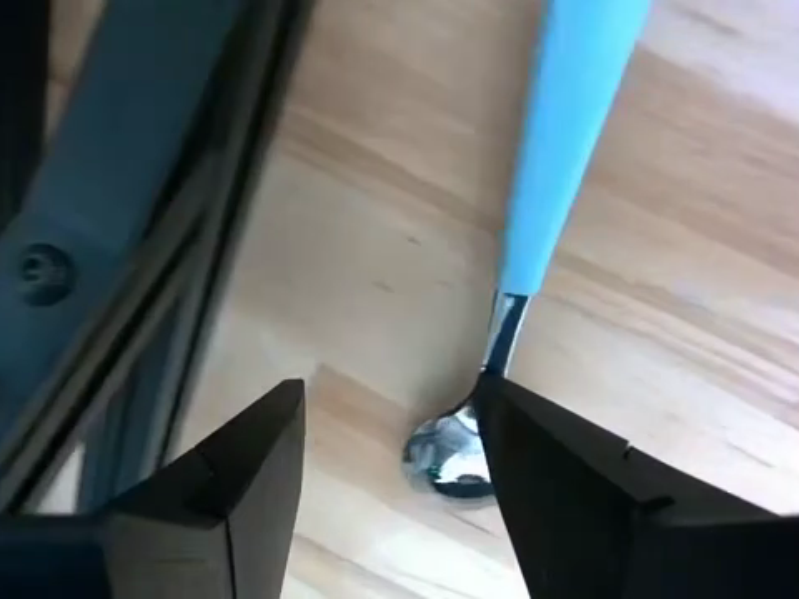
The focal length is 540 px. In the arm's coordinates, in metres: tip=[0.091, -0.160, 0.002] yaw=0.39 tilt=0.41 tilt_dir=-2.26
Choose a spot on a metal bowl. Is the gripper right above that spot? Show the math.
Metal bowl: pixel (455, 458)
Spot straight below the gripper: (415, 357)
Offset right in the picture ≈ 0.012 m
Offset up in the picture ≈ -0.023 m
Picture right, in the arm's axes = (cos(yaw), sin(yaw)) = (cos(0.39), sin(0.39)) = (0.925, 0.380)
Picture up, in the arm's axes = (-sin(yaw), cos(yaw)) = (-0.380, 0.925)
Move = offset right * picture right + offset up * picture up = 0.012 * (0.925, 0.380) + (-0.023) * (-0.380, 0.925) = (0.020, -0.017) m
New position = tip + move = (0.091, -0.160) + (0.020, -0.017) = (0.111, -0.177) m
Length of the move = sqrt(0.020^2 + (-0.017)^2) = 0.026 m
Lined up (within 0.02 m)? 0.026 >= 0.02, so no
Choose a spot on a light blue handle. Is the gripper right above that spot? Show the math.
Light blue handle: pixel (566, 115)
Spot straight below the gripper: (415, 357)
Offset right in the picture ≈ 0.022 m
Offset up in the picture ≈ 0.056 m
Picture right, in the arm's axes = (cos(yaw), sin(yaw)) = (cos(0.39), sin(0.39)) = (0.925, 0.380)
Picture up, in the arm's axes = (-sin(yaw), cos(yaw)) = (-0.380, 0.925)
Move = offset right * picture right + offset up * picture up = 0.022 * (0.925, 0.380) + 0.056 * (-0.380, 0.925) = (-0.001, 0.060) m
New position = tip + move = (0.091, -0.160) + (-0.001, 0.060) = (0.090, -0.100) m
Length of the move = sqrt((-0.001)^2 + 0.060^2) = 0.060 m
Lined up (within 0.02 m)? 0.060 >= 0.02, so no
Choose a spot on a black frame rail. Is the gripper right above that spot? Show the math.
Black frame rail: pixel (109, 285)
Spot straight below the gripper: (415, 357)
Offset right in the picture ≈ -0.035 m
Offset up in the picture ≈ 0.036 m
Picture right, in the arm's axes = (cos(yaw), sin(yaw)) = (cos(0.39), sin(0.39)) = (0.925, 0.380)
Picture up, in the arm's axes = (-sin(yaw), cos(yaw)) = (-0.380, 0.925)
Move = offset right * picture right + offset up * picture up = -0.035 * (0.925, 0.380) + 0.036 * (-0.380, 0.925) = (-0.046, 0.020) m
New position = tip + move = (0.091, -0.160) + (-0.046, 0.020) = (0.045, -0.140) m
Length of the move = sqrt((-0.046)^2 + 0.020^2) = 0.050 m
Lined up (within 0.02 m)? 0.050 >= 0.02, so no
